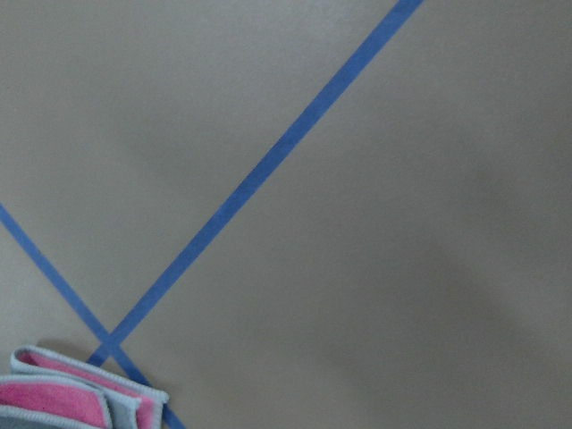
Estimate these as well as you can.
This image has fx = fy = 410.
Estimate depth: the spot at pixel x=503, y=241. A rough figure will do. 8 in
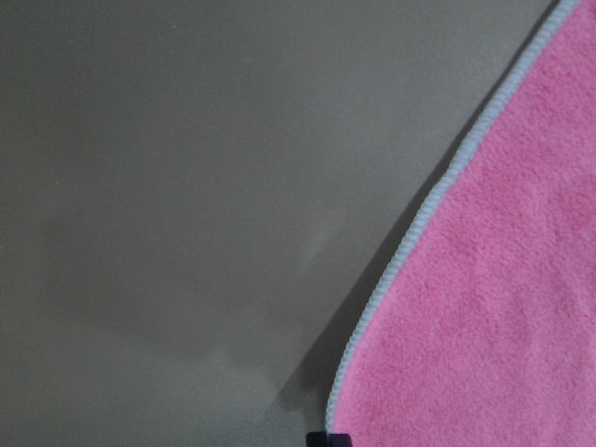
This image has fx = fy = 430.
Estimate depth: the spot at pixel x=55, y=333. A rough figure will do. 6 in
